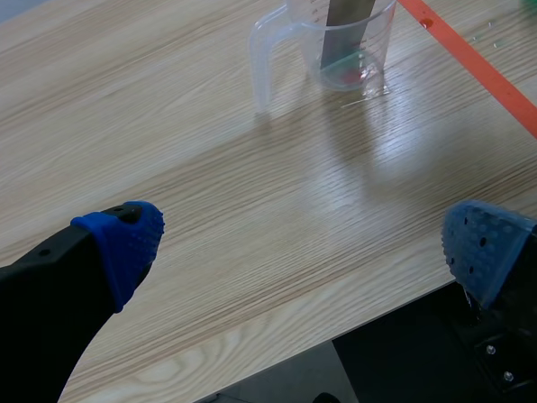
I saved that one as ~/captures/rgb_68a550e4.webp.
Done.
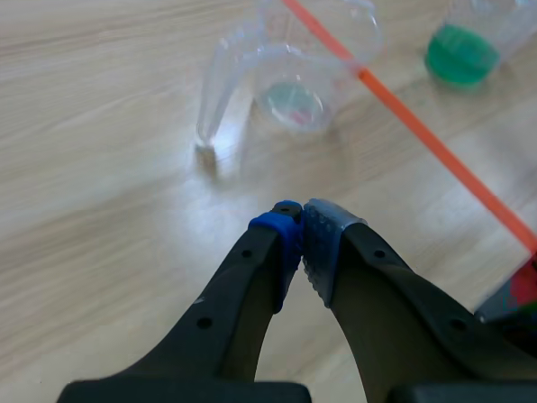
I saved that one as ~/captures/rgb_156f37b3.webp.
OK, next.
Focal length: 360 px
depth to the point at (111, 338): 7.9 inches
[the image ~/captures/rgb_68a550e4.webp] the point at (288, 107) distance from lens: 13.4 inches
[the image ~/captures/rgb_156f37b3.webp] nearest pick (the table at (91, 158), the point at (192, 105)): the table at (91, 158)
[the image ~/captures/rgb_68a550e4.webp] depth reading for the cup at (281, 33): 10.9 inches
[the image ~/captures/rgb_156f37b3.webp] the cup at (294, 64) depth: 10.4 inches
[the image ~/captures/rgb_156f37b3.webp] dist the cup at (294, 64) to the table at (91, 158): 6.4 inches
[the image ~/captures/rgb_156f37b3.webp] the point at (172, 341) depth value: 2.5 inches
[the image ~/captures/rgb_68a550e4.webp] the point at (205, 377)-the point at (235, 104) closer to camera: the point at (205, 377)
